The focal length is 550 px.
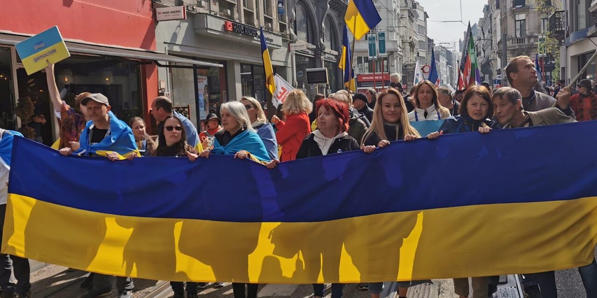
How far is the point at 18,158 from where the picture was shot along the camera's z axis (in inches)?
206

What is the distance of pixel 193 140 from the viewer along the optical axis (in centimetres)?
559

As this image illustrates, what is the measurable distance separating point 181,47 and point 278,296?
1256 cm

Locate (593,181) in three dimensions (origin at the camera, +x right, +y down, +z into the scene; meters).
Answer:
(2.18, 0.24, 4.08)

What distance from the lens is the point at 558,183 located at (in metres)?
4.16

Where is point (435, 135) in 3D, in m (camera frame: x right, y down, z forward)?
(1.07, -0.11, 4.32)

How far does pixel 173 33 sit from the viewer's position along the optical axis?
16062 mm

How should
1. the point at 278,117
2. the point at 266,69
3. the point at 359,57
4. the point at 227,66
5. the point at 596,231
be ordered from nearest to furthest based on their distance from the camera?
the point at 596,231 → the point at 278,117 → the point at 266,69 → the point at 227,66 → the point at 359,57

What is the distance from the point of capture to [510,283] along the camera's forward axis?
5309 mm

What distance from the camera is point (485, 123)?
4.62 m

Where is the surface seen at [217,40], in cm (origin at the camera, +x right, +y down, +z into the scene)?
(-282, -378, 1931)

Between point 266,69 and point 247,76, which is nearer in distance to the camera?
point 266,69

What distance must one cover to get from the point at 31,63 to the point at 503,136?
460 centimetres

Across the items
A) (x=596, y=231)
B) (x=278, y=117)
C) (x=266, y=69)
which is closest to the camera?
(x=596, y=231)

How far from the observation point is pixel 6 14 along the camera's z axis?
10102mm

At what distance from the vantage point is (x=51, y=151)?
5145mm

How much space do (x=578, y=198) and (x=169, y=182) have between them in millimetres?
3262

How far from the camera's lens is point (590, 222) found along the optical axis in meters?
4.07

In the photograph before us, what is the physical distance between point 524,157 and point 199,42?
15029mm

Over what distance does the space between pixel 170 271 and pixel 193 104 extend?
13.7 m

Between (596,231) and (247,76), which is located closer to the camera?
(596,231)

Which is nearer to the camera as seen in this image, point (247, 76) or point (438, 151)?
point (438, 151)

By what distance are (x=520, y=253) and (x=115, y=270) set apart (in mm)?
3305
